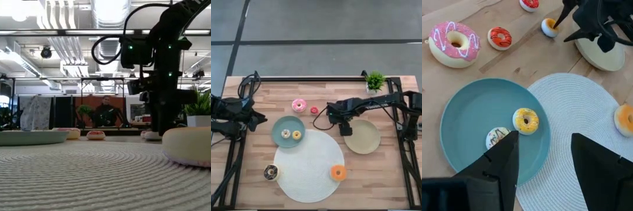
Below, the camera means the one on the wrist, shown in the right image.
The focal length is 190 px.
Depth-wise, along the approach, the teal plate near (468,114) lies in front of the fingers by 19.1 cm.
From the hand's current position, the teal plate near (468,114) is to the left.
